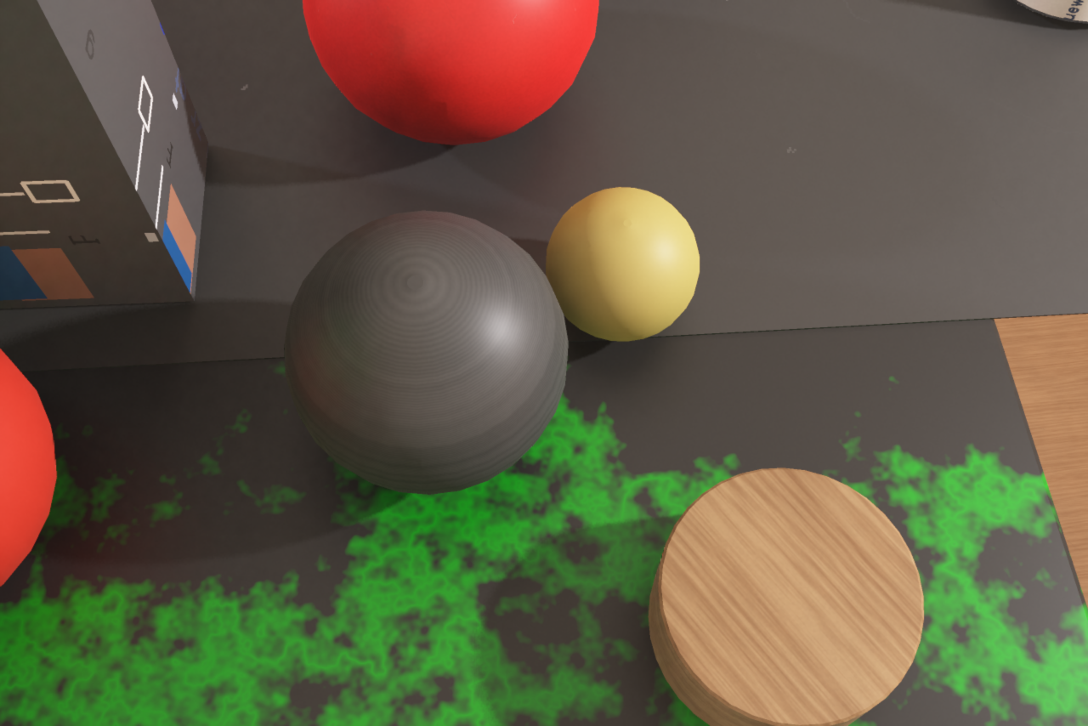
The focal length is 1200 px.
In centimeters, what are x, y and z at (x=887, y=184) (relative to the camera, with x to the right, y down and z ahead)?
(9.9, -5.1, 34.8)

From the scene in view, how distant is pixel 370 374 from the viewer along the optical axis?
25.4 centimetres

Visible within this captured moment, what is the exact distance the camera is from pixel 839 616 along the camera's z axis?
266 mm

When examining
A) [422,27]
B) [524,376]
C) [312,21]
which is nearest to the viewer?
[524,376]

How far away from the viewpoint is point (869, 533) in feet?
0.900

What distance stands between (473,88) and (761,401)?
11.0 cm

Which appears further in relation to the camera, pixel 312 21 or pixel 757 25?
pixel 757 25

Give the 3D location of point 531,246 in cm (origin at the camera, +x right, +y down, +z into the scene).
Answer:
(-0.3, -3.3, 33.8)

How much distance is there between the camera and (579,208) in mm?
303

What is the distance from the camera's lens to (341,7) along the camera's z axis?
301mm

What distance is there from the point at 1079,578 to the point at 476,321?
1.096m

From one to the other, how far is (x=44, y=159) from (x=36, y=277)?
0.180 ft

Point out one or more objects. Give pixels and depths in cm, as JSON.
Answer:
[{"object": "cylinder", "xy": [784, 603], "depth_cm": 26.7}]

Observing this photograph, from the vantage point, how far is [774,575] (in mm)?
270

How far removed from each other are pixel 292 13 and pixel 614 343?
0.493 feet

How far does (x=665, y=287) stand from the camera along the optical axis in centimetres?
29.7

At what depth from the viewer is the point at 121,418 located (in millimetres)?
315

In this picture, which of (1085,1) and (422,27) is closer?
(422,27)
